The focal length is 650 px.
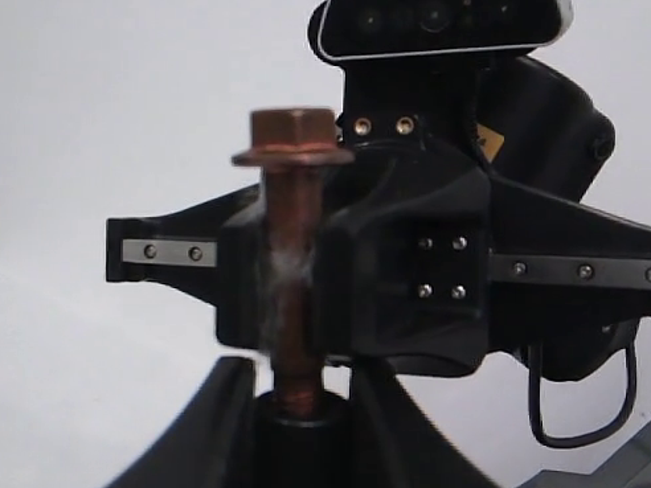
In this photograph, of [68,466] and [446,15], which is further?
[68,466]

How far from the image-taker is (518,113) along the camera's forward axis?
24.4 centimetres

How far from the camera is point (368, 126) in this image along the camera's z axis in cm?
19.2

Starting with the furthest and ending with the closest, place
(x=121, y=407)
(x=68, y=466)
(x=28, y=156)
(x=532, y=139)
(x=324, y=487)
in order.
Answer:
1. (x=28, y=156)
2. (x=121, y=407)
3. (x=68, y=466)
4. (x=532, y=139)
5. (x=324, y=487)

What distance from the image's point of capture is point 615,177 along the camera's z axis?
0.597m

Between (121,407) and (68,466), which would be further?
(121,407)

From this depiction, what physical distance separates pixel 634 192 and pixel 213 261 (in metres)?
0.509

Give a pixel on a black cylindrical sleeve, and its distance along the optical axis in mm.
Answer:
(298,472), 103 mm

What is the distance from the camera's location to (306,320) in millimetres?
107

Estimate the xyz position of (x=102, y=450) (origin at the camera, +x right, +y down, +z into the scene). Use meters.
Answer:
(-0.201, 0.186, 0.585)

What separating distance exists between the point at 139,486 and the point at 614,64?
0.601m

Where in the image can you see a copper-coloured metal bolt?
(293,196)

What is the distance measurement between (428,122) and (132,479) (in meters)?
0.140

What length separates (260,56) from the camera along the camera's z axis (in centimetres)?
67.3

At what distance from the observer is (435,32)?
0.192 meters

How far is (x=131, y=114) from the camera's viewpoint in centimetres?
72.1

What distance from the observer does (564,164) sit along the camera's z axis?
0.826 feet

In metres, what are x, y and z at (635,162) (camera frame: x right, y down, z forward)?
(0.272, -0.072, 0.593)

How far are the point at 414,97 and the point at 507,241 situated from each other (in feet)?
0.167
